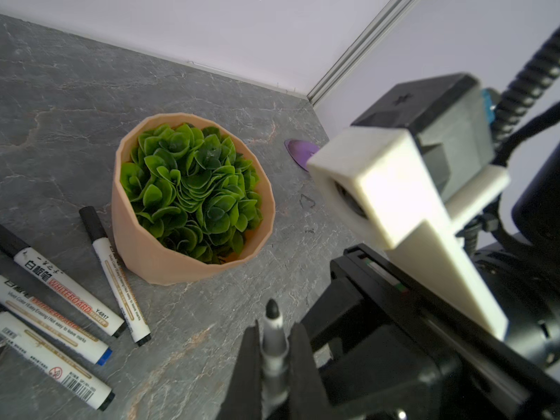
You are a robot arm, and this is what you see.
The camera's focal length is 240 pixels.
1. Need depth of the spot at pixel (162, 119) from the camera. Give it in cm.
19.5 centimetres.
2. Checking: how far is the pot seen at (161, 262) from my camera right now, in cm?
16.7 centimetres.
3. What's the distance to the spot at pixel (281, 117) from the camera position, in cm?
56.8 centimetres.
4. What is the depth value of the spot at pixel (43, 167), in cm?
22.5 centimetres.
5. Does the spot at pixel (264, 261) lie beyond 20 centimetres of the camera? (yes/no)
Yes.
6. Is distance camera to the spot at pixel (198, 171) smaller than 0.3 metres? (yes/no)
Yes.
